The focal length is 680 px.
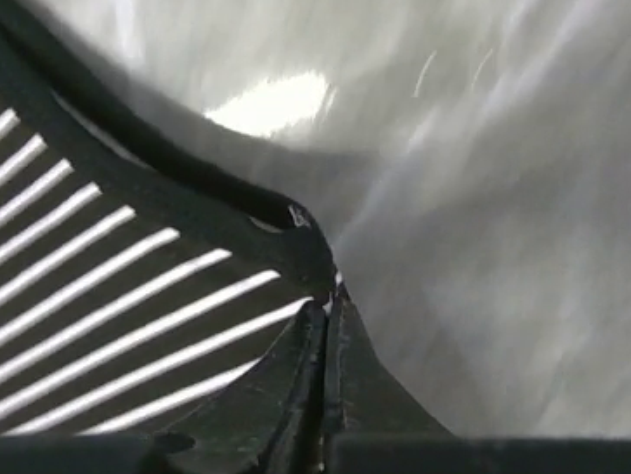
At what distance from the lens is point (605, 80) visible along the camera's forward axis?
15.6 centimetres

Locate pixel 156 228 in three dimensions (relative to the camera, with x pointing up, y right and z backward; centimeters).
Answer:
(0.2, -4.3, -18.9)

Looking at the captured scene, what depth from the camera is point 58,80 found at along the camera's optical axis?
186mm

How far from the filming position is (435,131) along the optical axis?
0.168 m

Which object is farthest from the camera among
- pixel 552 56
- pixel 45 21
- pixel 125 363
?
pixel 125 363

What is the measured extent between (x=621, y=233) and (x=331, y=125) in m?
0.077

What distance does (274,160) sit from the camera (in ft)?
0.588

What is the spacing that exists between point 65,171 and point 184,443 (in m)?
0.135

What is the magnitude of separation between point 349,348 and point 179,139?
0.094 m

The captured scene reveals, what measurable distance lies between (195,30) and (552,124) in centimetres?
9.2

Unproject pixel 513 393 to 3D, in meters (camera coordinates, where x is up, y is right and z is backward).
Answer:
(-0.043, 0.054, -0.183)

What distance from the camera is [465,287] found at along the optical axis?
0.178 m

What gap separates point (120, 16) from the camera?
0.177 m

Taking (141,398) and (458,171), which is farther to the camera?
(141,398)

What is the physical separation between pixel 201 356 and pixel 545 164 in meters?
0.108

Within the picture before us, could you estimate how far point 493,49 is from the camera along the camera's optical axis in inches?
6.27

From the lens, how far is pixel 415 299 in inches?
7.15

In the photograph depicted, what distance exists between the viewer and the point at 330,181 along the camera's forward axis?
17.8 centimetres

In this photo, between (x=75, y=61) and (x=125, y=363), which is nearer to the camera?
(x=75, y=61)

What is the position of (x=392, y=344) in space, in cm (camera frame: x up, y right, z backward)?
(-2.9, 2.1, -18.7)

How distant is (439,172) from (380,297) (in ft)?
0.123

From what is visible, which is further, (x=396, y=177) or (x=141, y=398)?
(x=141, y=398)

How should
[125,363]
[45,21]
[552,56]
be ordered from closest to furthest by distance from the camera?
[552,56], [45,21], [125,363]
